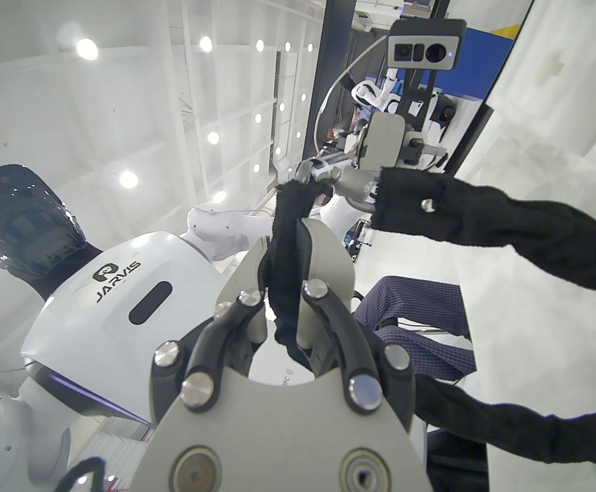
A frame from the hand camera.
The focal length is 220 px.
Query: Calculate the distance from the black sleeve at <284, 260> to the spot at pixel <426, 294>.
A. 234 cm B. 55 cm C. 113 cm
Result: C. 113 cm
Query: distance from camera to the black sleeve at <284, 260>?
A. 7 cm B. 12 cm
Result: B. 12 cm
Query: Compute the depth of the spot at pixel <302, 344> in camera coordinates.
A. 5 cm B. 10 cm C. 7 cm
Result: B. 10 cm
